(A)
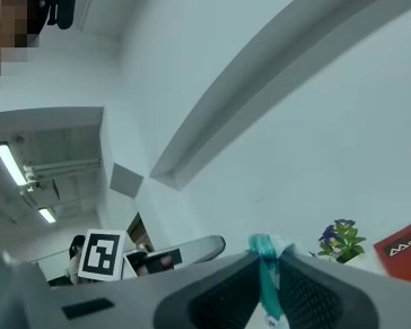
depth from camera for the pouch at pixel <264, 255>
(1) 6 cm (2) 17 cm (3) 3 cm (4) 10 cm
(4)
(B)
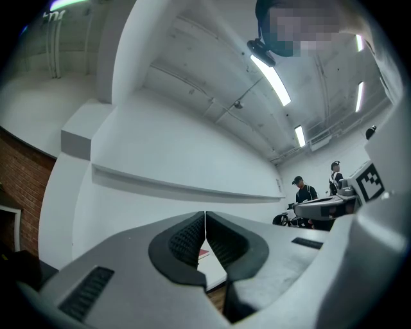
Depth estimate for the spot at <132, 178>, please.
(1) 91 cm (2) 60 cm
(1)
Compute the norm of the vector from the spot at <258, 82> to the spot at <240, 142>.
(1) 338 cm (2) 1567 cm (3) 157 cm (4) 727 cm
(3)
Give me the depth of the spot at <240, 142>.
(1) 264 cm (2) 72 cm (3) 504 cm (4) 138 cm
(1)
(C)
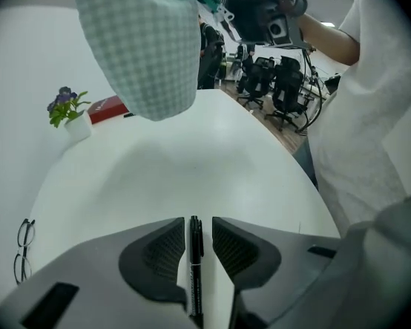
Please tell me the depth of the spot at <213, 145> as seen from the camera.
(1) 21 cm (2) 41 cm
(1)
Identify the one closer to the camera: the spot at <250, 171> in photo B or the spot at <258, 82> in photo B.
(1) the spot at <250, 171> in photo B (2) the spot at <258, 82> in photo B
(2)
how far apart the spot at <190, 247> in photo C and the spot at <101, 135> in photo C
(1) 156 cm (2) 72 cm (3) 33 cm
(3)
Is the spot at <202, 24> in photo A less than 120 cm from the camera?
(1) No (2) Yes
(2)
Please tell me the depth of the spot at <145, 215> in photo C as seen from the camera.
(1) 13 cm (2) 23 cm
(1)
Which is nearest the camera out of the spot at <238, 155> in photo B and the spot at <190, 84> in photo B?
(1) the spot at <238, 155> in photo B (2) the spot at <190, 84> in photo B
(2)
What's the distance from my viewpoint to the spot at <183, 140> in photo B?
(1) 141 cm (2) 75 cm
(1)
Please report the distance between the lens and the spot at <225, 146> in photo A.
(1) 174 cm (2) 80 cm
(2)
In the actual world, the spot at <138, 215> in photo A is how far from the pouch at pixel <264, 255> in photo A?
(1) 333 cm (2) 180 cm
(2)
